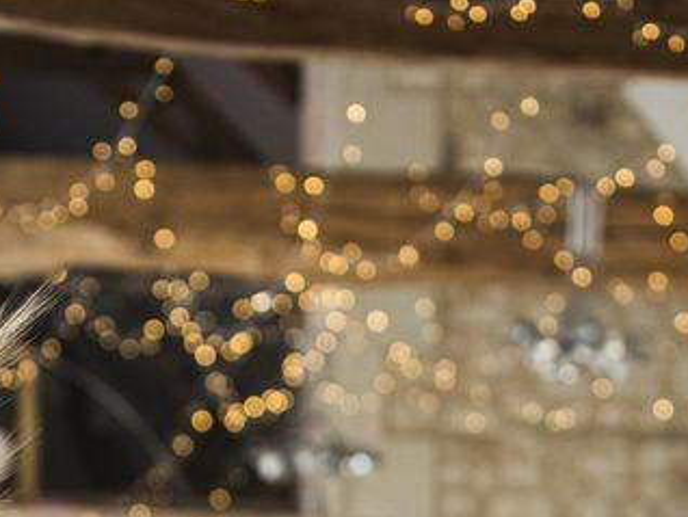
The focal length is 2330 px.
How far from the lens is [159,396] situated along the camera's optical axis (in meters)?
10.2

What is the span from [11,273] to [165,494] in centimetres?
224

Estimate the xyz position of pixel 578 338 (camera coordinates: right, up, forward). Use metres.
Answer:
(0.69, -0.24, 6.85)

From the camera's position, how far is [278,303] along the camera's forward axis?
8.11 metres

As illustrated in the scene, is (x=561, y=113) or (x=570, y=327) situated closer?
(x=570, y=327)

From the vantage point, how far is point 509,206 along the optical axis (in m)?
6.55

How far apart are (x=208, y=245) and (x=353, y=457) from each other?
4.64 feet

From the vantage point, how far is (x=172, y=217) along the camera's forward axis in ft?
20.5

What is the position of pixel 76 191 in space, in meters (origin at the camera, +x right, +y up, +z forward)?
(-0.71, 0.18, 6.21)

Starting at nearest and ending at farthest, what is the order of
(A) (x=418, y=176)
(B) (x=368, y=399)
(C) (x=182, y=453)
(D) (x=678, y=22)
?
1. (D) (x=678, y=22)
2. (A) (x=418, y=176)
3. (B) (x=368, y=399)
4. (C) (x=182, y=453)

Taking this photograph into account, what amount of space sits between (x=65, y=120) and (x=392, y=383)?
11.0 feet

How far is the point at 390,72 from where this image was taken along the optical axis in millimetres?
8165

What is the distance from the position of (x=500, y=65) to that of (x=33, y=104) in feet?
18.0

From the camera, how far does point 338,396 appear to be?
7.99 metres

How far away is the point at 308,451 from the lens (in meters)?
7.41

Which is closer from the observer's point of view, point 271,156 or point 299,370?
point 299,370

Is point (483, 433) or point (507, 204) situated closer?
point (507, 204)

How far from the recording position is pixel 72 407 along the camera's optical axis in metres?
10.2

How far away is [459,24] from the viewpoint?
5455 millimetres

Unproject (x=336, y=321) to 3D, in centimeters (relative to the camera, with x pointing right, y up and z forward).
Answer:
(-3, -22, 803)

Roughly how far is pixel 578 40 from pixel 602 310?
2.92m

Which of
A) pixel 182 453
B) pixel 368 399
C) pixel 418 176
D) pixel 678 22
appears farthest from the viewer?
pixel 182 453

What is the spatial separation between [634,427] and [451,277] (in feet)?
6.45
